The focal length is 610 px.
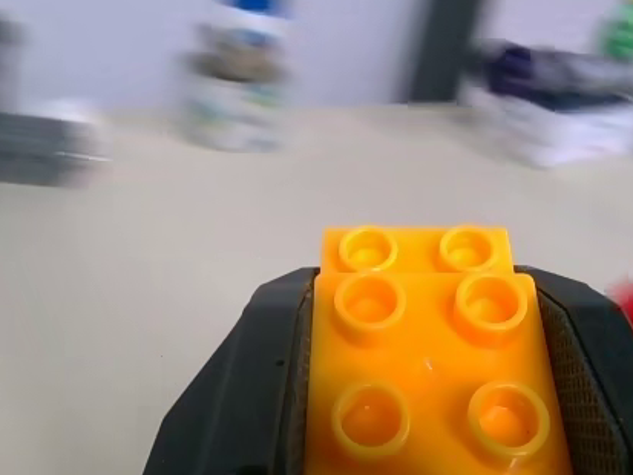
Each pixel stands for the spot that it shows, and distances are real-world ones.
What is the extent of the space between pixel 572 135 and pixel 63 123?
1.513ft

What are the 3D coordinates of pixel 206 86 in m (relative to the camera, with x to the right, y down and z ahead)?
(-0.087, -0.121, 0.492)

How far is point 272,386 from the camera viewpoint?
0.213 feet

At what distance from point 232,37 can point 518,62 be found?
268 millimetres

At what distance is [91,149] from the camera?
18.54 inches

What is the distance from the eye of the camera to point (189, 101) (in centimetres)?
50.6

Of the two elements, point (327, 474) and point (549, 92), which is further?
point (549, 92)

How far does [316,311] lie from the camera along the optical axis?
84 millimetres

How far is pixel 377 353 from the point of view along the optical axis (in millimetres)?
78

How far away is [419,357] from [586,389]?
21 millimetres

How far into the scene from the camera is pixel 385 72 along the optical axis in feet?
2.696

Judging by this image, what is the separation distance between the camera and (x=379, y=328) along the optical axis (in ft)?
0.254

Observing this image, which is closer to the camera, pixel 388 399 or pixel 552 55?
pixel 388 399

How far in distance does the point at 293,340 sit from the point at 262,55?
0.454 m

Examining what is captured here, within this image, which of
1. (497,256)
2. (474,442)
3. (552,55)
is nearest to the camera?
(474,442)

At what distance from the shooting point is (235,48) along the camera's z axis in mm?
486

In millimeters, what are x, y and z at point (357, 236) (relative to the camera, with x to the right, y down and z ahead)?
(7, 0, 95)

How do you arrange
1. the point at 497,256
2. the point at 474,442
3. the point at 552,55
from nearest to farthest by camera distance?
the point at 474,442, the point at 497,256, the point at 552,55

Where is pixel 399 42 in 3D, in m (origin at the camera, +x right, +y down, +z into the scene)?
(0.111, -0.261, 0.802)

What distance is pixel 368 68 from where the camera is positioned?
2.666 feet

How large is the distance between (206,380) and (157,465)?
0.44 inches
